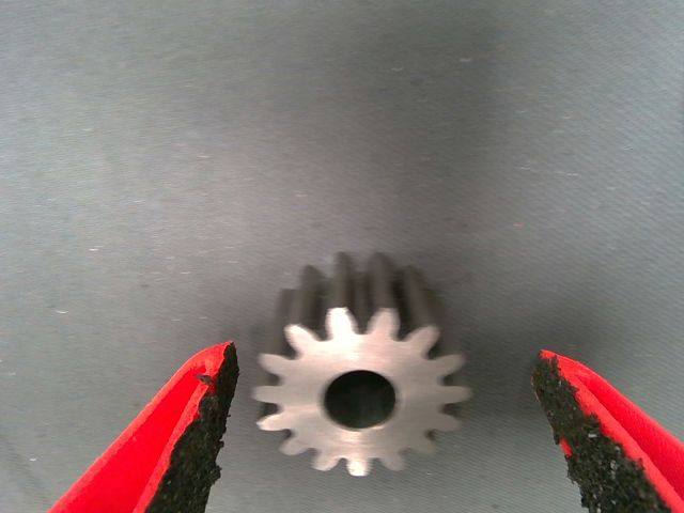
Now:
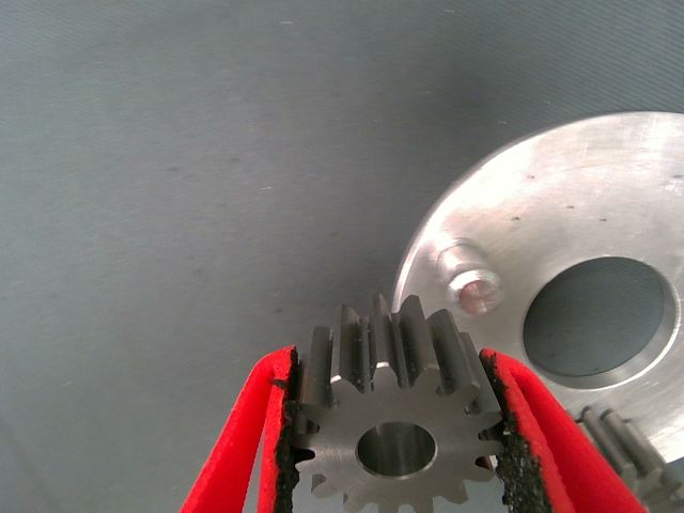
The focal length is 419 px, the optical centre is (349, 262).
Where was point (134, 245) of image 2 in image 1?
out of view
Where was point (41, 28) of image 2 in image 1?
out of view
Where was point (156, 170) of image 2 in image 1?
out of view
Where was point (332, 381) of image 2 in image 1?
on the gripper
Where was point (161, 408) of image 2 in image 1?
[195, 143]
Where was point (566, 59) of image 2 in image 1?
out of view
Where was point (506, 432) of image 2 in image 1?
on the gripper
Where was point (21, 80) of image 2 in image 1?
out of view
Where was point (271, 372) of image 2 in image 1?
on the gripper
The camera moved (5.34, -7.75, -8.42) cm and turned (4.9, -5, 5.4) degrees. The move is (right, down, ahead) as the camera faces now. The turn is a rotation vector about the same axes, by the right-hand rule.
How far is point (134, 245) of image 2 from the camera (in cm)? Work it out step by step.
In image 1: out of view, so can't triangulate
Estimated depth ≈ 15.4 cm
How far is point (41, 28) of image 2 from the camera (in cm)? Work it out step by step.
In image 1: out of view, so can't triangulate
Estimated depth ≈ 13.0 cm
